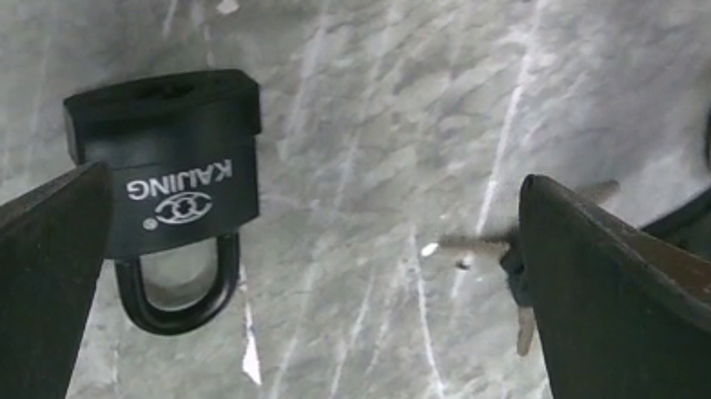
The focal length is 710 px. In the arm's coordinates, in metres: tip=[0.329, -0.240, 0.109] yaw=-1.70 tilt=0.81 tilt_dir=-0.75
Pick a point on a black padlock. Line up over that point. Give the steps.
Black padlock: pixel (175, 135)
Spot straight below the gripper: (200, 111)
Offset right in the picture ≈ -0.007 m
Offset up in the picture ≈ -0.006 m
Picture right, in the arm's axes = (cos(yaw), sin(yaw)) = (cos(-1.70), sin(-1.70)) = (-0.129, -0.992)
Picture up, in the arm's axes = (-sin(yaw), cos(yaw)) = (0.992, -0.129)
Move = offset right × picture right + offset up × picture up = -0.007 × (-0.129, -0.992) + (-0.006) × (0.992, -0.129) = (-0.005, 0.008) m
Goal = tip + move = (0.329, -0.240) + (-0.005, 0.008) = (0.324, -0.232) m
Distance to move = √((-0.005)² + 0.008²) = 0.009 m
Already lined up (within 0.02 m)? 0.009 < 0.02, so yes
